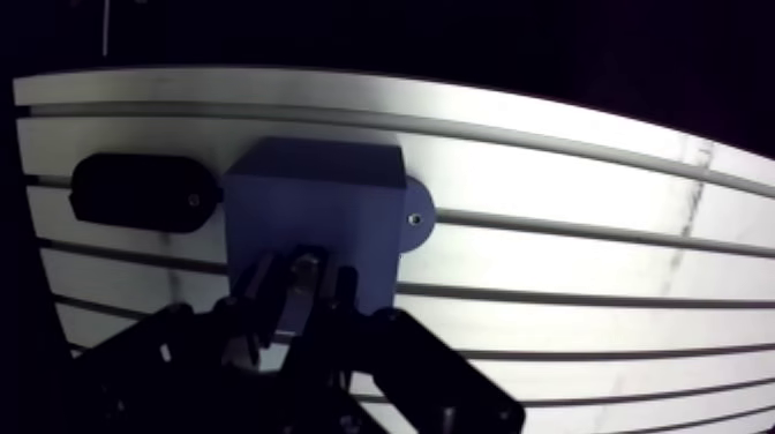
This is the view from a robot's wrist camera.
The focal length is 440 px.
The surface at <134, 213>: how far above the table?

Measured up from the table, the surface at <134, 213> is at 1.5cm.

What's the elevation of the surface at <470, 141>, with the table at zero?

Relative to the table, the height of the surface at <470, 141> is 0.0cm.

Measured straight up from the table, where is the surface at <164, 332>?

Relative to the table, the height of the surface at <164, 332> is 13.8cm.

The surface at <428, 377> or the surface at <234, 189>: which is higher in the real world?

Of the surface at <428, 377> and the surface at <234, 189>, the surface at <428, 377> is higher.

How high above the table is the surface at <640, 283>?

The surface at <640, 283> is 0.0cm above the table.

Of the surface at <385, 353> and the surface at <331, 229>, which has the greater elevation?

The one that's higher is the surface at <385, 353>.

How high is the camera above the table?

The camera is 23.3cm above the table.

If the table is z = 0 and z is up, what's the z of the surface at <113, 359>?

The surface at <113, 359> is 15.6cm above the table.

